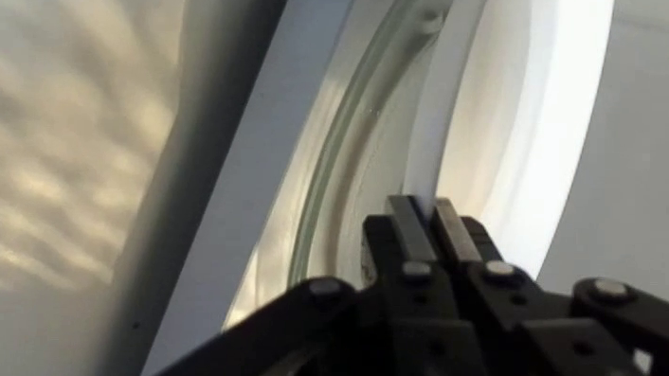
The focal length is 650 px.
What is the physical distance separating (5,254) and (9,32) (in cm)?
6.8

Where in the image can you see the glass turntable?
(348, 104)

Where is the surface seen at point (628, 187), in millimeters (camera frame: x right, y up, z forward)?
(187, 1, 429)

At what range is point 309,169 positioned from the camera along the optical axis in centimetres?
23.6

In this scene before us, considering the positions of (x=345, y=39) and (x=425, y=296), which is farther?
(x=345, y=39)

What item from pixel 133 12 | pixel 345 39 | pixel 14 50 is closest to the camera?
pixel 14 50

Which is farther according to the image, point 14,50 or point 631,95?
point 631,95

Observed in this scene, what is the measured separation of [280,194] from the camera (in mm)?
230

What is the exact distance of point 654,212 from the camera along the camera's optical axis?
16.61 inches

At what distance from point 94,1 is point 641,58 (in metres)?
0.36

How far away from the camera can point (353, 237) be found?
0.27 metres

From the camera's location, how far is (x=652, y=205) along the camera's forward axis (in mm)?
423

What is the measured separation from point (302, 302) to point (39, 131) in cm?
11.3

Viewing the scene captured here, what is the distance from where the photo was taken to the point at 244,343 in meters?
0.11

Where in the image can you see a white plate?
[576,0]

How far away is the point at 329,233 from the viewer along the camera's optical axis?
10.19 inches

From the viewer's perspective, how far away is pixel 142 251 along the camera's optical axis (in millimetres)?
245

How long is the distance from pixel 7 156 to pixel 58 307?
63mm

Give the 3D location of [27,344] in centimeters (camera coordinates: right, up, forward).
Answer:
(-10.3, -5.2, 21.4)
